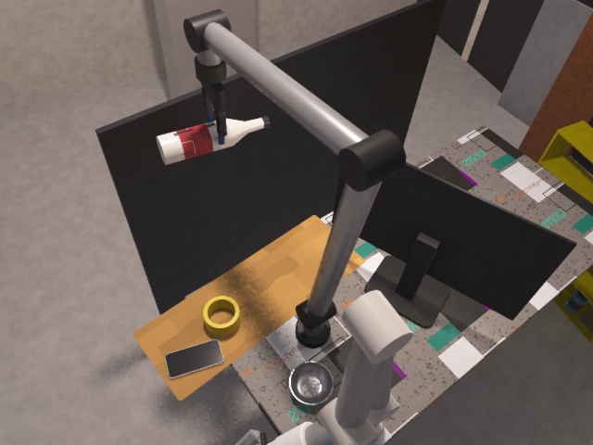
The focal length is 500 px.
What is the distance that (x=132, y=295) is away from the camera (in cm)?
251.3

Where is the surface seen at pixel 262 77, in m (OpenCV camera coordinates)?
(-0.063, -0.269, 0.938)

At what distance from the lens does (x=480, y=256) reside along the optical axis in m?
1.230

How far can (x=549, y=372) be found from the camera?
2375 mm

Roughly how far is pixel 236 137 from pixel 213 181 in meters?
0.428

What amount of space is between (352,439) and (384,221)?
68.1 centimetres

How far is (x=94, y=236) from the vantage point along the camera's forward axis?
106.94 inches

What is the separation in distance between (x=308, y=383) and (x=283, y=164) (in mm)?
896

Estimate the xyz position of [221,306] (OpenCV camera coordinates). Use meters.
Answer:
(-0.212, 0.239, 1.437)

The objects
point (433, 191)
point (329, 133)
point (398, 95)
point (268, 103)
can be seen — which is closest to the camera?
point (329, 133)

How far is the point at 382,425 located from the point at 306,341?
282 mm

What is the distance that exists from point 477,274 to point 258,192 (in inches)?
37.14

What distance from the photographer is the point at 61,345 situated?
2.337 metres

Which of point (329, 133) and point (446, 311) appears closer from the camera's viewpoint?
point (329, 133)

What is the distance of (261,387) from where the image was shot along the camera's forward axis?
1.310 metres

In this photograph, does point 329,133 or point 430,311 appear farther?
point 430,311

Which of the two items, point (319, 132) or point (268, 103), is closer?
point (319, 132)

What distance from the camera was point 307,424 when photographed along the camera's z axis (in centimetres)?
85.4

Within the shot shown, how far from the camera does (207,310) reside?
54.44 inches

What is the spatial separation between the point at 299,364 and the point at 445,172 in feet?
2.984

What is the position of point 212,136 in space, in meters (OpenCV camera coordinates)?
(-0.217, -0.222, 1.309)

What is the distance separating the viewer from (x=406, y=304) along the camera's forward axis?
1468mm

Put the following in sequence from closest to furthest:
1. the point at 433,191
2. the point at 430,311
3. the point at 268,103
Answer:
the point at 433,191 → the point at 430,311 → the point at 268,103
